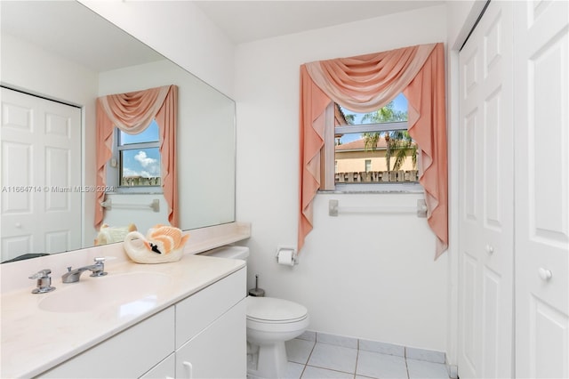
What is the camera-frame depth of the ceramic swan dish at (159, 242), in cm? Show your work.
Edges: (123, 244), (188, 237)
True size across the view ≈ 34.3 cm
Size in pixels = √((188 - 123)² + (244 - 237)²) = 65 px
Focal length ≈ 270 px
Depth = focal length × true size / size in pixels = 270 × 34.3 / 65 = 142.5 cm
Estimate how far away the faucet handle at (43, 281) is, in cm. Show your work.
Edges: (32, 292), (55, 287)
True size across the view ≈ 8.7 cm
Size in pixels = √((55 - 32)² + (292 - 287)²) = 24 px
Depth = focal length × true size / size in pixels = 270 × 8.7 / 24 = 97.9 cm
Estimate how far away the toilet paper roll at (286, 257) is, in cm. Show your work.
Edges: (276, 257), (295, 257)
True size across the view ≈ 14.6 cm
Size in pixels = 295 - 276 = 19 px
Depth = focal length × true size / size in pixels = 270 × 14.6 / 19 = 207.5 cm
